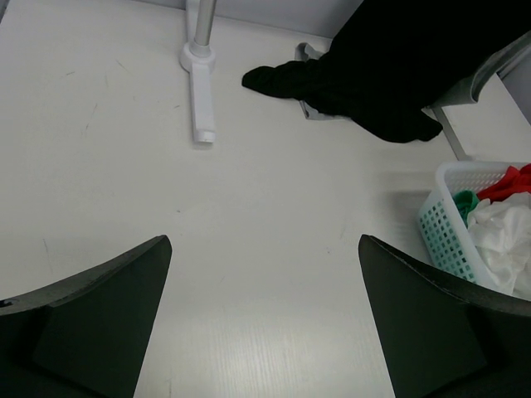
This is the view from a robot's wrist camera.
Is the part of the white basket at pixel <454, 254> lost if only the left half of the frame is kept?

Yes

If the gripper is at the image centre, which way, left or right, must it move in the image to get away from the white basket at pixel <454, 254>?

Left

